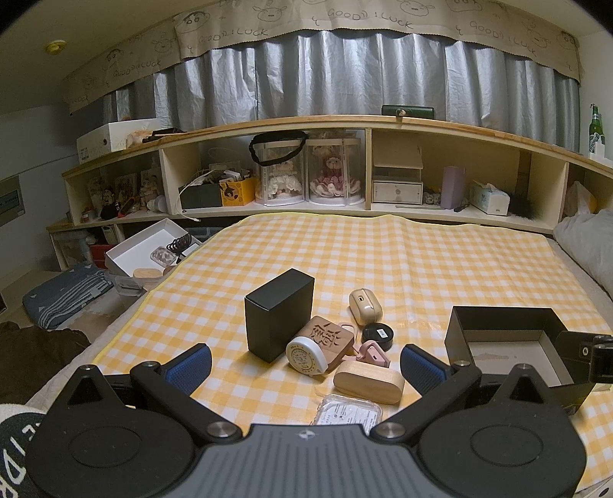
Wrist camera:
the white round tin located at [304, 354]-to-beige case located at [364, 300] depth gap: 10 cm
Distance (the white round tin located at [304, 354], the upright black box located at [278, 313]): 6 cm
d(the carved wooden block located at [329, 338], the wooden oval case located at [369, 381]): 10 cm
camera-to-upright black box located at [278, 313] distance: 36 cm
